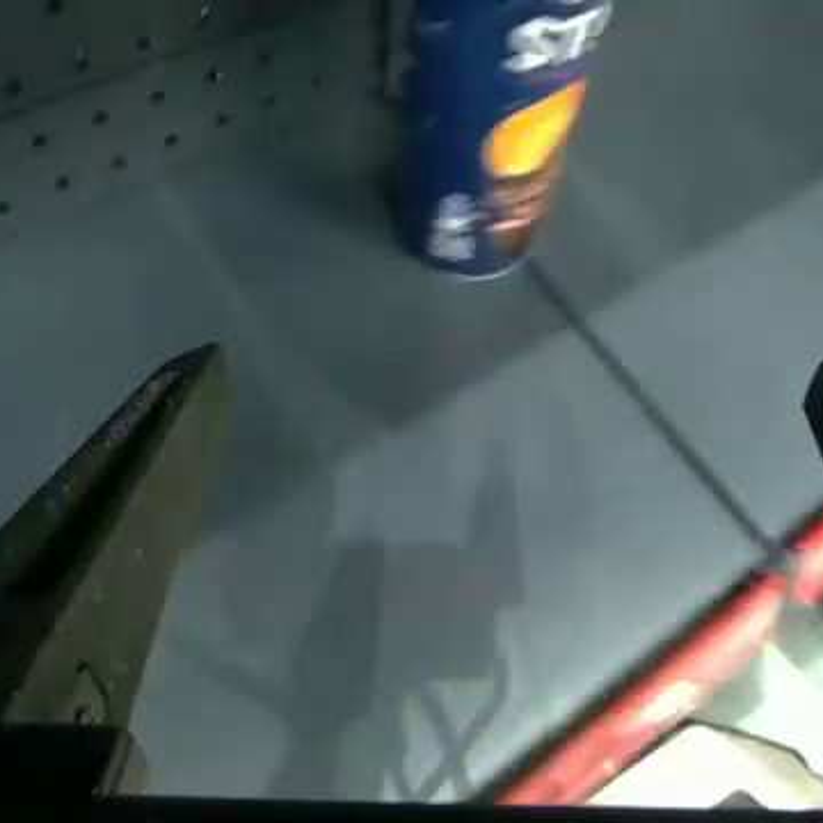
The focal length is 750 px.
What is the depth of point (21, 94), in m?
0.271
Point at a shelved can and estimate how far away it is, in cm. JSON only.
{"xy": [494, 78], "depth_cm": 23.9}
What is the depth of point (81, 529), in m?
0.087
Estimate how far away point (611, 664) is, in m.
0.260
